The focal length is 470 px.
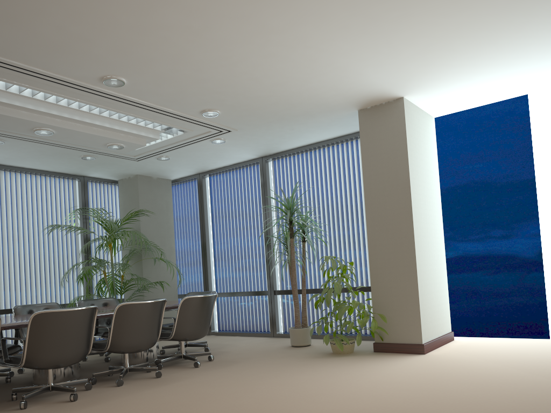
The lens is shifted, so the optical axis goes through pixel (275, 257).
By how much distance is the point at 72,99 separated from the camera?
5.05 metres

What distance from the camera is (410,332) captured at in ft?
18.4

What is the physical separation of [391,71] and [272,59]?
4.29 feet

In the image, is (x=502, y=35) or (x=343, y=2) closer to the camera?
(x=343, y=2)

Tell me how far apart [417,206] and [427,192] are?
0.43 meters

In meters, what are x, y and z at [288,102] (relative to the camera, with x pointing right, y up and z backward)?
(0.15, 1.81, -5.56)

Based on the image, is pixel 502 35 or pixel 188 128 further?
pixel 188 128

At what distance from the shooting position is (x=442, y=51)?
451cm

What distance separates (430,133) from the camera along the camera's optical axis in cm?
632

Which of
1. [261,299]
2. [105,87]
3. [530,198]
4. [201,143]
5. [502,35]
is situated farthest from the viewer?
[530,198]

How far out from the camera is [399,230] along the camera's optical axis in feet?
18.6

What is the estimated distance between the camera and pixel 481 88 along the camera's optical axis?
5.54 m

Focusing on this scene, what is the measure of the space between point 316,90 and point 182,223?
16.2 feet

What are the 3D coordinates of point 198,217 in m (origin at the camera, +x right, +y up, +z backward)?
(-1.47, 0.76, -9.09)

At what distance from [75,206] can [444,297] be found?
638 centimetres

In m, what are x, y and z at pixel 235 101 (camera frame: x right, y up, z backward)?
(-0.45, 1.78, -5.42)

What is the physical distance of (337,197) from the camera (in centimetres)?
733

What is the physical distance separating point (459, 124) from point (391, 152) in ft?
90.8

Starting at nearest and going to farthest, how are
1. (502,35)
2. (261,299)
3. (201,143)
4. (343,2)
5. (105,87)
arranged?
1. (343,2)
2. (502,35)
3. (105,87)
4. (201,143)
5. (261,299)

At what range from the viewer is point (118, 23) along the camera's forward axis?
3655 millimetres

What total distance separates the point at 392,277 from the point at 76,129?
162 inches

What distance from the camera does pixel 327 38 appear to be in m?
4.10

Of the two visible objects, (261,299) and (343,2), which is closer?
(343,2)
